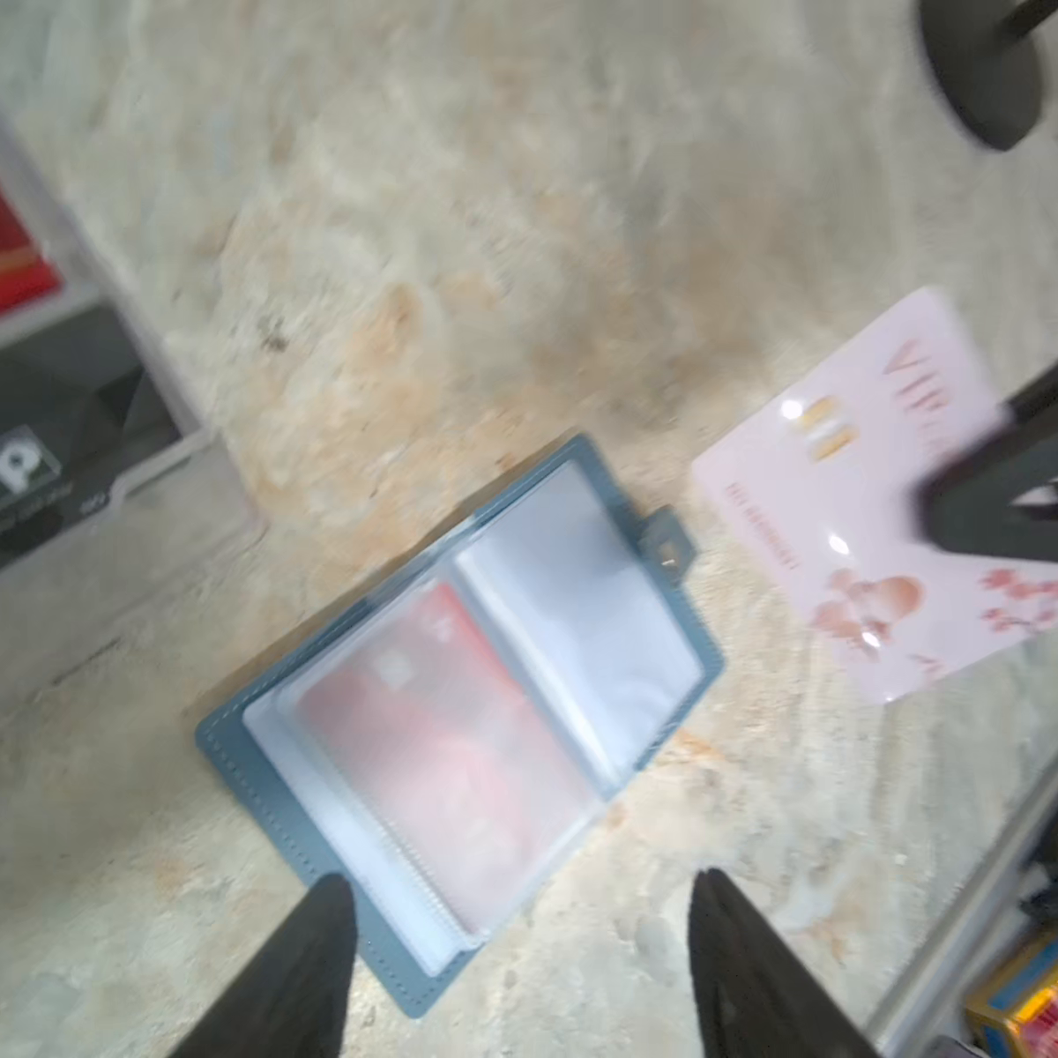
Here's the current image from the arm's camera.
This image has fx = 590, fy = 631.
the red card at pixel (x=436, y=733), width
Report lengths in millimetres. 56
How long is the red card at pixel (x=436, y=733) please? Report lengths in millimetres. 88
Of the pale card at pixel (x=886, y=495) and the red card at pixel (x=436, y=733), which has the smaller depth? pale card
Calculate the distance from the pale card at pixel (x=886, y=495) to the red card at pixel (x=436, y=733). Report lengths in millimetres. 131
